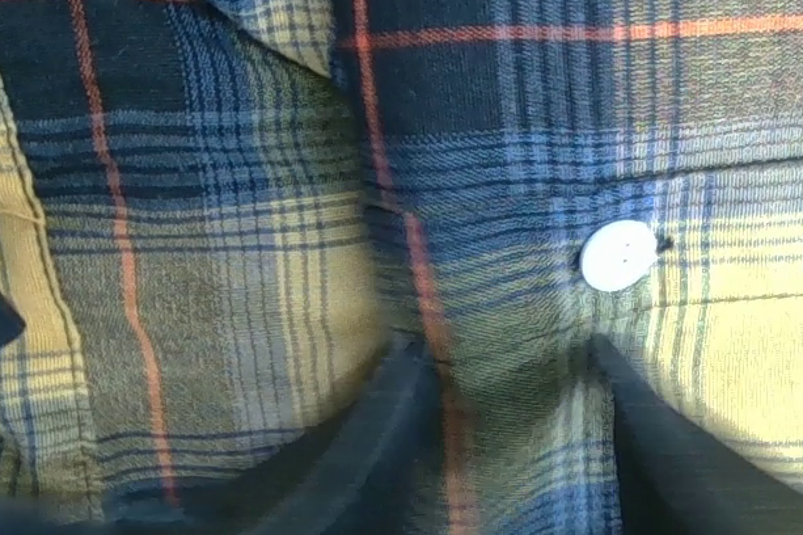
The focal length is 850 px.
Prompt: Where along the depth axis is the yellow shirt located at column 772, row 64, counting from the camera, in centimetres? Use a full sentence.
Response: The yellow shirt located at column 772, row 64 sits 13.8 centimetres from the camera.

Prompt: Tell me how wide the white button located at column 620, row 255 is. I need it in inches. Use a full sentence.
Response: To grasp the white button located at column 620, row 255, the gripper must open about 0.6 inches.

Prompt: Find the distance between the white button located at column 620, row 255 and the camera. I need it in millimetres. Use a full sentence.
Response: Along the camera's viewing axis, the white button located at column 620, row 255 is 144 millimetres out.

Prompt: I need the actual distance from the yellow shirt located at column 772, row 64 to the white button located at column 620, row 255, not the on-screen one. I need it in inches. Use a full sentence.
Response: The distance of the yellow shirt located at column 772, row 64 from the white button located at column 620, row 255 is about 1.6 inches.

